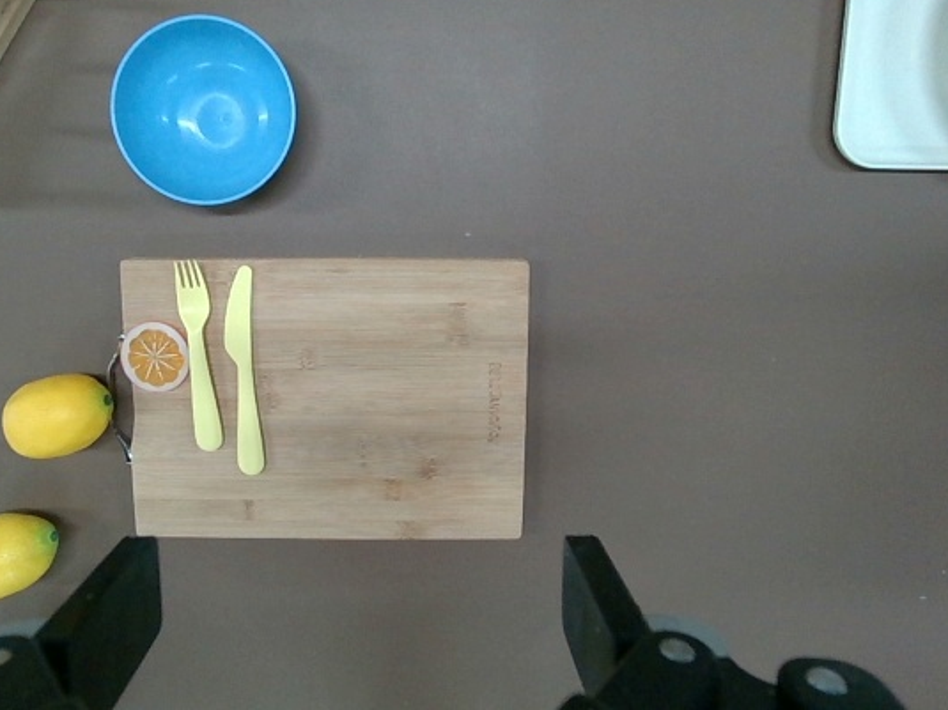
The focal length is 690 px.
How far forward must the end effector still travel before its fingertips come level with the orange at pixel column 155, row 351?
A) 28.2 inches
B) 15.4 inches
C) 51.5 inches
B
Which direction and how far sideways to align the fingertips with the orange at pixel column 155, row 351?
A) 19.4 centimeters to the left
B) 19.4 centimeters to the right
A
